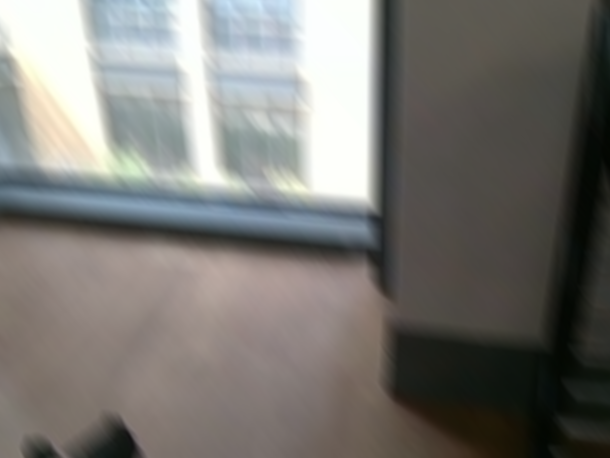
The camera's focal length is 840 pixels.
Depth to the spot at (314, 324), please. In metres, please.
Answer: 1.23 metres
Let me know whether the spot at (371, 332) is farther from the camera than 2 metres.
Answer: no
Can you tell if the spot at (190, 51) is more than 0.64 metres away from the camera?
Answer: yes
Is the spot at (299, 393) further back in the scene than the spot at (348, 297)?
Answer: no
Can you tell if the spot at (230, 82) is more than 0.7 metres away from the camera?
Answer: yes
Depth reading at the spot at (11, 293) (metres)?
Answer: 1.35 metres
